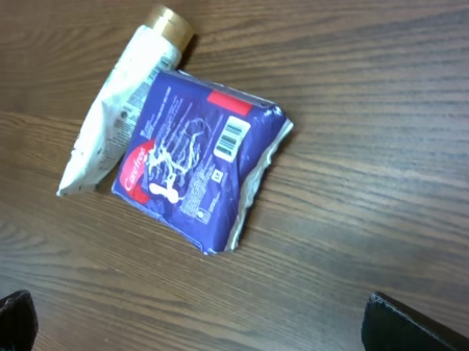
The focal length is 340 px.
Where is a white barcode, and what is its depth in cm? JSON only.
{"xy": [236, 129], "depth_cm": 26.1}
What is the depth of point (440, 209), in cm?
24.1
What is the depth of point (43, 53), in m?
0.48
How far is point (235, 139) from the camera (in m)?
0.26
